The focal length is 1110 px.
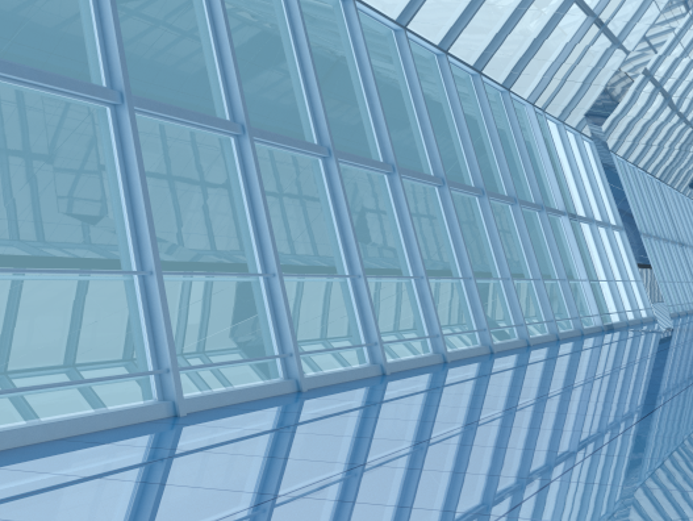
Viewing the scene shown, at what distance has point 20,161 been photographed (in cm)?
4513

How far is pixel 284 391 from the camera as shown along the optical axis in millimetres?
9998

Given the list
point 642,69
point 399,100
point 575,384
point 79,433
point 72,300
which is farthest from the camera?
point 72,300

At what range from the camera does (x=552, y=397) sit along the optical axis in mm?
10007

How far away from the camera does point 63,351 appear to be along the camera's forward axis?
140ft

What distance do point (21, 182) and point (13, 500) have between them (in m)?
41.4

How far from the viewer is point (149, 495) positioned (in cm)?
548

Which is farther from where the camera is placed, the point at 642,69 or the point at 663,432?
the point at 642,69

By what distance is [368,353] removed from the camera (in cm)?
1208

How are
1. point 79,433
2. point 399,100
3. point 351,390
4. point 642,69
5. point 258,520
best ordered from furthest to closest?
point 399,100 > point 642,69 > point 351,390 > point 79,433 > point 258,520

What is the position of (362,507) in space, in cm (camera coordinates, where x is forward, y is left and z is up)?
(529, -7, -99)

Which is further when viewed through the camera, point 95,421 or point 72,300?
point 72,300

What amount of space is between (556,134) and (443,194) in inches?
342

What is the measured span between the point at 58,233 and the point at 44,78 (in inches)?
1442

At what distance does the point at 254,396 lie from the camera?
9499 mm

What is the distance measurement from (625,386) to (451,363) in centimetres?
286

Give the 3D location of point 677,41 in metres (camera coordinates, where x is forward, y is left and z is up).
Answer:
(12.99, -3.93, 2.50)

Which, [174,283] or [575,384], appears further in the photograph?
[174,283]

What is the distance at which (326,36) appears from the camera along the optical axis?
3676cm

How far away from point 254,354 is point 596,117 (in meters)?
15.2

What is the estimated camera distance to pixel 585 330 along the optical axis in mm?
21698

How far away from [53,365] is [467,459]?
125ft

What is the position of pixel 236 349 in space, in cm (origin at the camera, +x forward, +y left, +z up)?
(3611, 332, -247)
